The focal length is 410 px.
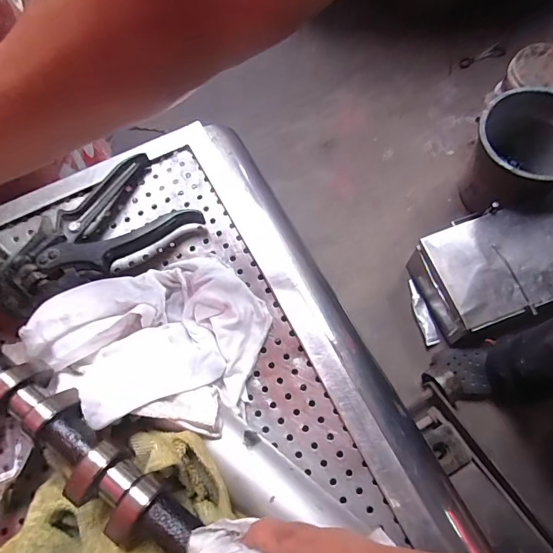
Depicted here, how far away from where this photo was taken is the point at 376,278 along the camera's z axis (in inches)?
44.08

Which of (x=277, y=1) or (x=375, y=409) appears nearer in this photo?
(x=277, y=1)

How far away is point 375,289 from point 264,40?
0.922 m

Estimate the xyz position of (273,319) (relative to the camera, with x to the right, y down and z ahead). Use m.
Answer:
(-0.003, 0.043, 0.392)

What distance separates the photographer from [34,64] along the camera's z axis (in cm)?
23.8

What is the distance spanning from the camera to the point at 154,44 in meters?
0.229

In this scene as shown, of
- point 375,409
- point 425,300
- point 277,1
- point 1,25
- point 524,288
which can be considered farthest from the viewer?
point 425,300

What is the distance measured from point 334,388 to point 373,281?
79.0 centimetres

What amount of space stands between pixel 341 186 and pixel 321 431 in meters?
0.986

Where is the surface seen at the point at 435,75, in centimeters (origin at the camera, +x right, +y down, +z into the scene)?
(53.0, -66.6, 141.4)

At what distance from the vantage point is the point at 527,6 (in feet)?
4.599

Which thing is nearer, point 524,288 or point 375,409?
point 375,409

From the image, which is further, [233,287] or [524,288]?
[524,288]

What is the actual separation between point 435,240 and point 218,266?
750 millimetres

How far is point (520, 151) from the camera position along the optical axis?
113.1cm

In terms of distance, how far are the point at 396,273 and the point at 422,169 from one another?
0.365m

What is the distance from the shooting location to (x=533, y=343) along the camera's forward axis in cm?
84.3

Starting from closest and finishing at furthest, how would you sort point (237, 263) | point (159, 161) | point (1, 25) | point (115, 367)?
point (115, 367)
point (237, 263)
point (159, 161)
point (1, 25)

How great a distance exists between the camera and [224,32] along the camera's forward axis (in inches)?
9.02

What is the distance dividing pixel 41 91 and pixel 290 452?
12.65 inches

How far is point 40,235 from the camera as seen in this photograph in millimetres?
404

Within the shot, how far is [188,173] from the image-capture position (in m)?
0.463

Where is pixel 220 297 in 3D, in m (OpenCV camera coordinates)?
(-0.051, 0.020, 0.370)
